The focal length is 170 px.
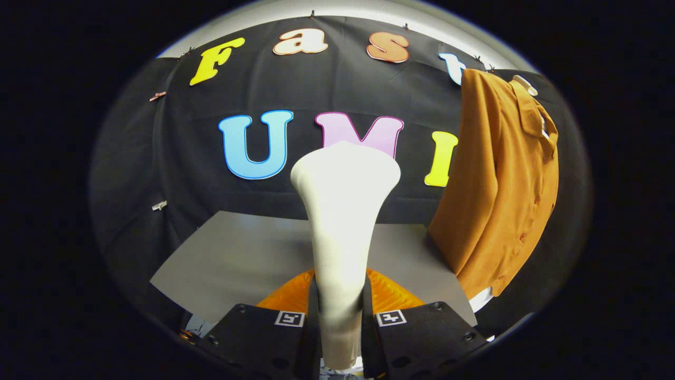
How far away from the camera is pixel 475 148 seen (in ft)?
0.57

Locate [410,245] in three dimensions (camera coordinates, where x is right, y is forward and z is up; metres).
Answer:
(0.136, 0.309, -0.108)

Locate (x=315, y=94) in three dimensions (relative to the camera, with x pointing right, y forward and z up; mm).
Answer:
(-97, 546, 448)

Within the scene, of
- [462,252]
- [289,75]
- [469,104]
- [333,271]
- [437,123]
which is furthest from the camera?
[437,123]

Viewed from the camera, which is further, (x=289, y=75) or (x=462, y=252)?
(x=289, y=75)

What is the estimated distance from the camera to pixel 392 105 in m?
0.59

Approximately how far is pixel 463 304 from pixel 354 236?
0.25 meters

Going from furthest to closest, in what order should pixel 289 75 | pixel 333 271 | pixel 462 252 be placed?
pixel 289 75 → pixel 462 252 → pixel 333 271

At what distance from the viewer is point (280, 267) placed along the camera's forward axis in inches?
9.52

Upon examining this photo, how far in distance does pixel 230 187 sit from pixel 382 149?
0.69 metres

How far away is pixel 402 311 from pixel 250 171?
73.2cm

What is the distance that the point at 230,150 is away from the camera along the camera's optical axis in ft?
1.92

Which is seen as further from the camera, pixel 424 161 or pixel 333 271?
pixel 424 161

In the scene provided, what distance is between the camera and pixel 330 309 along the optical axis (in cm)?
9.7

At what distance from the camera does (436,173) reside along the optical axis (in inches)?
29.52

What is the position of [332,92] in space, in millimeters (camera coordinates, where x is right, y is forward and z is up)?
(-33, 549, 463)

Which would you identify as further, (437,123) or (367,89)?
(437,123)

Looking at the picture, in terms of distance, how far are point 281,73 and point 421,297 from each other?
85.4 centimetres

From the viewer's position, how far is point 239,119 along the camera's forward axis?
53.2 centimetres

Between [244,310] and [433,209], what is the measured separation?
954mm

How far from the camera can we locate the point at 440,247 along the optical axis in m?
0.28

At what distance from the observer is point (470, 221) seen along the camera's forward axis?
199 mm

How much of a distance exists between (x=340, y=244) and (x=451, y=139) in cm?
85.3
